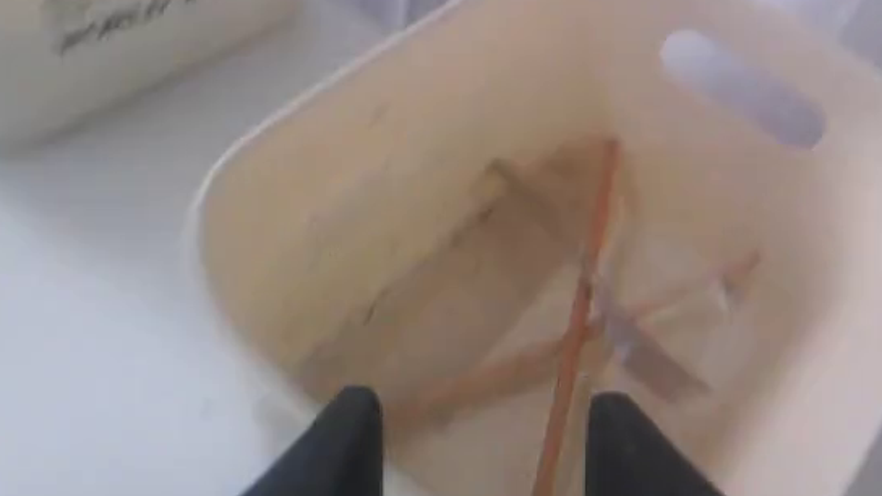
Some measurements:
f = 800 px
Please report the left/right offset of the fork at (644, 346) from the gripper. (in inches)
Right 3.2 inches

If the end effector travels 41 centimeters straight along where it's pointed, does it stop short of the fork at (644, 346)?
No

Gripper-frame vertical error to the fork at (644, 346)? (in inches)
Down 4.4 inches

